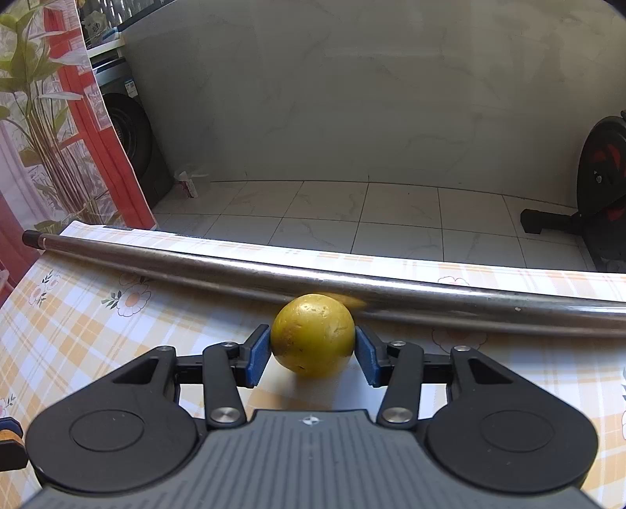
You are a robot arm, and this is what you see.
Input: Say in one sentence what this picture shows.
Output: A gripper's two fingers are on either side of a round yellow fruit, in front of a metal pipe on a checked cloth.
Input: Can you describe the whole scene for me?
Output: A gripper with blue-tipped fingers is at a round yellow fruit on a checked, flowered cloth. A long metal pipe lies across the cloth behind the fruit. Beyond that are a pale tiled floor, a grey wall, a patterned curtain on the left and a dark piece of equipment on the right.
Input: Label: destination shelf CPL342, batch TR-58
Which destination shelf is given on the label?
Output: The destination shelf is CPL342.
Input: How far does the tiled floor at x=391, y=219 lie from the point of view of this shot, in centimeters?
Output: 102.5 centimetres from the camera.
